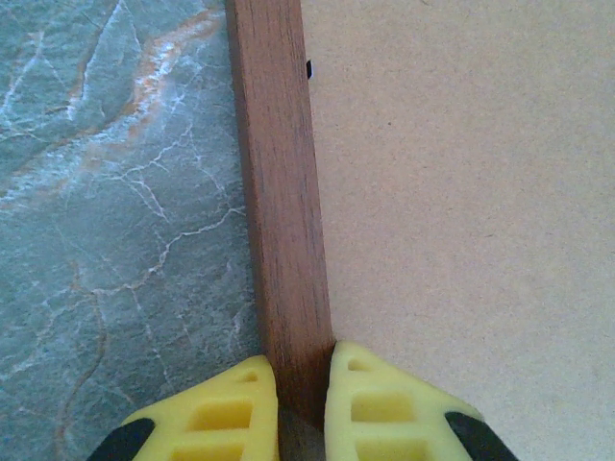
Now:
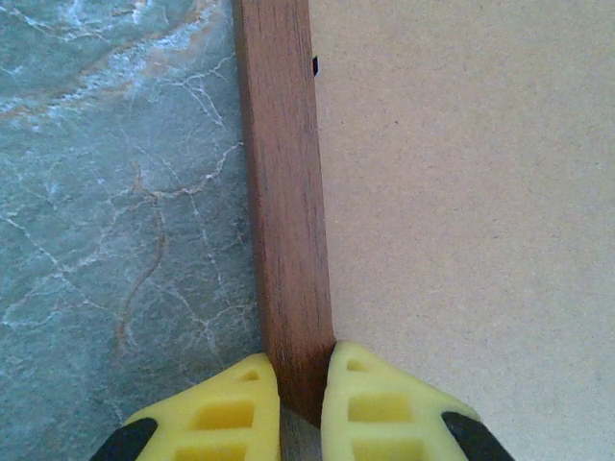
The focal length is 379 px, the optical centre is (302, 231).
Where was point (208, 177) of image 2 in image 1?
[150, 270]
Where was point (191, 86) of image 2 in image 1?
[130, 179]
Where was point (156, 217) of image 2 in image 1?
[96, 315]
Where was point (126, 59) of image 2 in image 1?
[60, 156]
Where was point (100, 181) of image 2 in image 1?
[35, 283]
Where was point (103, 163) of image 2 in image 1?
[38, 264]
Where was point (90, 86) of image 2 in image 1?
[23, 187]
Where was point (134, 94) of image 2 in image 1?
[69, 191]
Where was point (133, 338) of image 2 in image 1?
[74, 441]
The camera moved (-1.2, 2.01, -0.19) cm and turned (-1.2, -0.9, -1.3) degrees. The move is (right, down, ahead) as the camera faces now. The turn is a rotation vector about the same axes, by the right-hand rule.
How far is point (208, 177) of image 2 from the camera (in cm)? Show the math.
In image 1: (150, 270)
Lens distortion: small
With the camera's turn undone = (150, 270) rotated by (1.2, 0.9, 1.3) degrees = (156, 258)
Disparity in y = 258 − 177 = 81 px
Pixels from centre = 258 − 231 = 27 px
Depth = (focal length × move down − pixels from centre × move ahead) ÷ disparity = (379 × 2.01 − 27 × (-0.19)) ÷ 81 = (761.79 − (-5.13)) ÷ 81 = 766.92 ÷ 81 = 9.5 cm
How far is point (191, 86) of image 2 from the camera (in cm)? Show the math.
In image 1: (130, 179)
Lens distortion: small
With the camera's turn undone = (130, 179) rotated by (1.2, 0.9, 1.3) degrees = (138, 167)
Disparity in y = 167 − 86 = 81 px
Pixels from centre = 167 − 231 = -64 px
Depth = (focal length × move down − pixels from centre × move ahead) ÷ disparity = (379 × 2.01 − (-64) × (-0.19)) ÷ 81 = (761.79 − 12.16) ÷ 81 = 749.63 ÷ 81 = 9.3 cm
